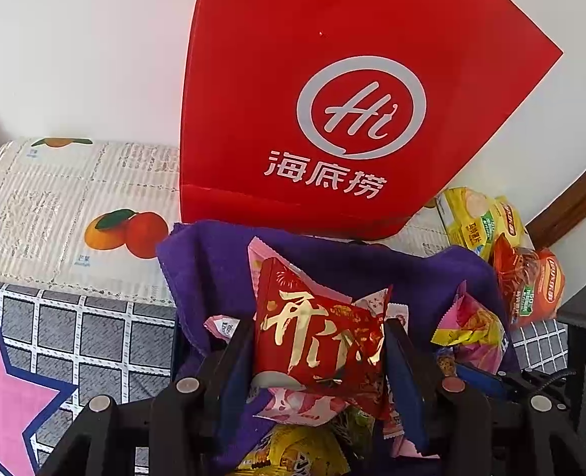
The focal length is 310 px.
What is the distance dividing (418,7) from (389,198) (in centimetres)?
16.6

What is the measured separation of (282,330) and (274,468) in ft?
0.356

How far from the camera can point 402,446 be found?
20.5cm

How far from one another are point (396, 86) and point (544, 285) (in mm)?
361

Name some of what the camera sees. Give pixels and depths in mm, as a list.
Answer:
- purple cloth (204, 280): 227 mm
- white logo (325, 99): 175 mm

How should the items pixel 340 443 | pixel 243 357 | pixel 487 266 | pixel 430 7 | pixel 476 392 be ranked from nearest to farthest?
pixel 476 392 → pixel 243 357 → pixel 430 7 → pixel 340 443 → pixel 487 266

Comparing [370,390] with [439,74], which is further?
[439,74]

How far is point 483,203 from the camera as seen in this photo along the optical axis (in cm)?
36.1

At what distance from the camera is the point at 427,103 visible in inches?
6.85

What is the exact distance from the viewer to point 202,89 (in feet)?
0.546

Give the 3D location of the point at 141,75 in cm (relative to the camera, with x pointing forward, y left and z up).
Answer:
(25.2, 15.5, 16.3)

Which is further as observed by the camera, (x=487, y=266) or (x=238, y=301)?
(x=487, y=266)

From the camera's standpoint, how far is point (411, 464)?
19.0cm

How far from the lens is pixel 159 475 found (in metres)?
0.045

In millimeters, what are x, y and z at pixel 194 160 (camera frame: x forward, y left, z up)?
(220, 75, 58)

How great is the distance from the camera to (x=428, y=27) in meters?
0.129

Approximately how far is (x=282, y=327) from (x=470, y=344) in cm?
22.0

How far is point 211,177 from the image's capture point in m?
0.237
